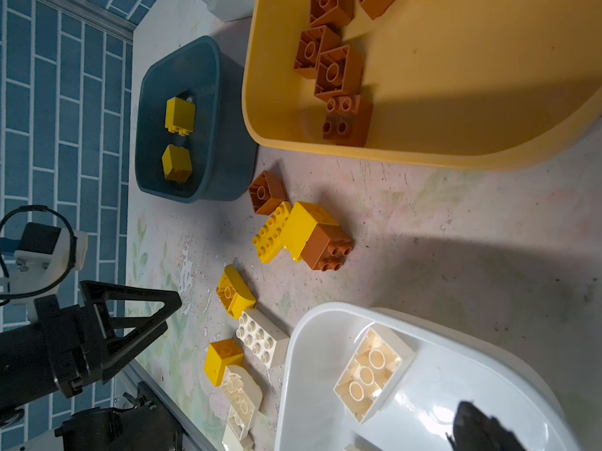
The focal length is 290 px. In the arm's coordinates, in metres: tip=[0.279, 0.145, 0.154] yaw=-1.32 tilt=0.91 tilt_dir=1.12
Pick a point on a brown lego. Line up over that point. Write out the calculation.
Brown lego: pixel (317, 40)
Spot straight below the gripper: (450, 343)
Error right in the image ≈ -0.094 m
Error up in the image ≈ 0.241 m
Image right, in the arm's axes = (cos(yaw), sin(yaw)) = (cos(-1.32), sin(-1.32)) = (0.248, -0.969)
Image up, in the arm's axes = (-sin(yaw), cos(yaw)) = (0.969, 0.248)
Move = error right * image right + error up * image up = -0.094 * (0.248, -0.969) + 0.241 * (0.969, 0.248) = (0.210, 0.151) m
Target = tip + move = (0.279, 0.145) + (0.210, 0.151) = (0.489, 0.296) m
Distance to move = sqrt(0.210^2 + 0.151^2) = 0.259 m
Lined up to begin with (within 0.02 m)? 0.259 >= 0.02, so no
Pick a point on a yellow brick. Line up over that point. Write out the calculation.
Yellow brick: pixel (269, 245)
Spot straight below the gripper: (450, 343)
Error right in the image ≈ -0.175 m
Error up in the image ≈ 0.074 m
Image right, in the arm's axes = (cos(yaw), sin(yaw)) = (cos(-1.32), sin(-1.32)) = (0.248, -0.969)
Image up, in the arm's axes = (-sin(yaw), cos(yaw)) = (0.969, 0.248)
Move = error right * image right + error up * image up = -0.175 * (0.248, -0.969) + 0.074 * (0.969, 0.248) = (0.028, 0.188) m
Target = tip + move = (0.279, 0.145) + (0.028, 0.188) = (0.307, 0.333) m
Distance to move = sqrt(0.028^2 + 0.188^2) = 0.190 m
Lined up to begin with (within 0.02 m)? 0.190 >= 0.02, so no
